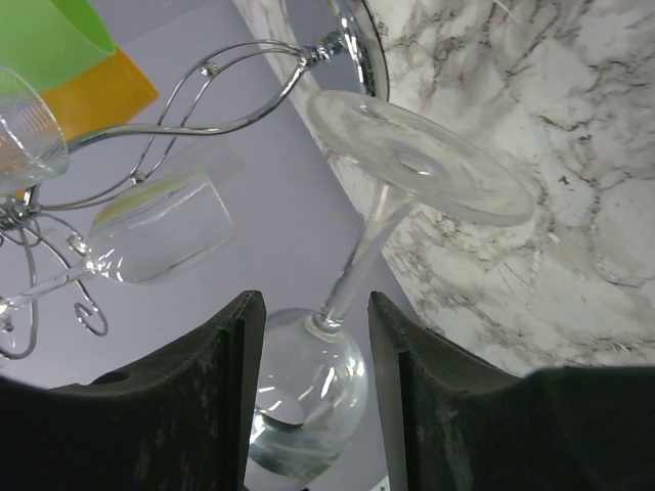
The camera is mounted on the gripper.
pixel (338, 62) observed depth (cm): 33.7
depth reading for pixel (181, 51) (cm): 73.4
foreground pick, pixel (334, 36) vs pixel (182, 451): pixel (182, 451)
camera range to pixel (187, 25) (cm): 73.4
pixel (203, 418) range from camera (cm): 7.8
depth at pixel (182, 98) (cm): 73.6
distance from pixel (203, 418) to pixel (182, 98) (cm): 76.8
